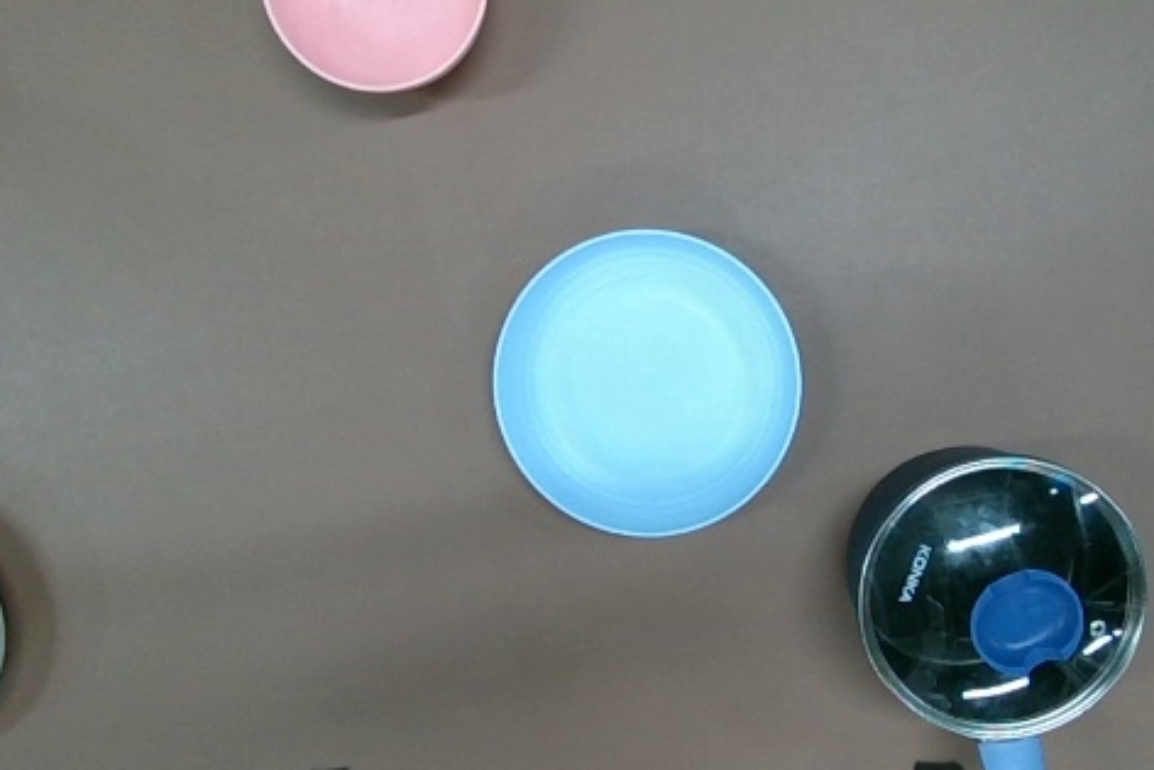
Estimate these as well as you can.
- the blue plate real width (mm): 201
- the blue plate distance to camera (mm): 632
